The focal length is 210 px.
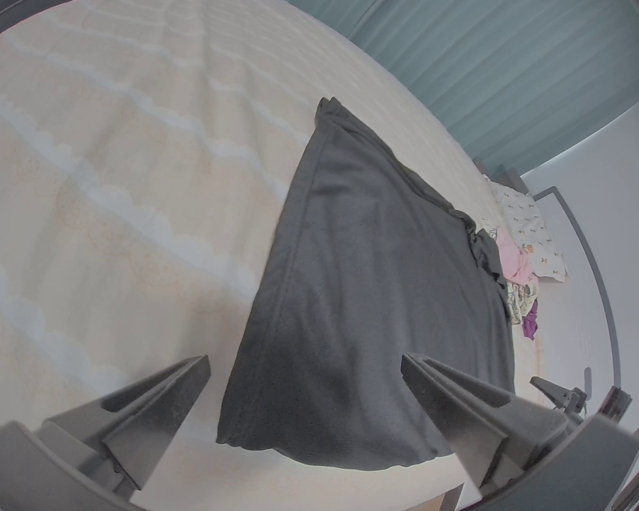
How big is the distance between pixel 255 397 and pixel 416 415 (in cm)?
14.0

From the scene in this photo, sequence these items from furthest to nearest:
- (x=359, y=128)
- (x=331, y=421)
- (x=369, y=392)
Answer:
(x=359, y=128) > (x=369, y=392) > (x=331, y=421)

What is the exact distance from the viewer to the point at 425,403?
7.0cm

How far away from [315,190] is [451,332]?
0.697 ft

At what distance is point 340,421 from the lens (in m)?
0.10

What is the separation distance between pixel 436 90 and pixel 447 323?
1.58 metres

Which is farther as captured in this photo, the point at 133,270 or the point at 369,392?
the point at 369,392

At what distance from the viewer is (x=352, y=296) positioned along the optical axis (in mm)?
142

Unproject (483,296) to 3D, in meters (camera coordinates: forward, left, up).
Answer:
(0.319, -0.296, -0.072)

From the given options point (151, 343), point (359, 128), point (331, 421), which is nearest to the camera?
point (151, 343)

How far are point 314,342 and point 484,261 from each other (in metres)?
0.41

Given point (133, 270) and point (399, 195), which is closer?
point (133, 270)

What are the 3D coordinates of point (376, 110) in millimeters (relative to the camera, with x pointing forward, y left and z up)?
(355, -116, 282)

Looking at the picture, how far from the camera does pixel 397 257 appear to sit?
19.1 centimetres

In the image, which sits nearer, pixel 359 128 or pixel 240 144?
pixel 240 144

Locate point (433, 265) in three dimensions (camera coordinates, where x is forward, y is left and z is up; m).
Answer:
(0.229, -0.132, -0.012)

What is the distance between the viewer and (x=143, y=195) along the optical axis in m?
0.09

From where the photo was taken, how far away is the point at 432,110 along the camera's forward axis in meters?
1.19

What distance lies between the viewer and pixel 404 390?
0.457 ft

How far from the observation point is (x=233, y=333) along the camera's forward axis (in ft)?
0.31

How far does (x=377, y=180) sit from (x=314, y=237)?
124 mm

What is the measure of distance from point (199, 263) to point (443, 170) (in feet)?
1.85

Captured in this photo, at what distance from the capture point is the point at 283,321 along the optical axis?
0.11m
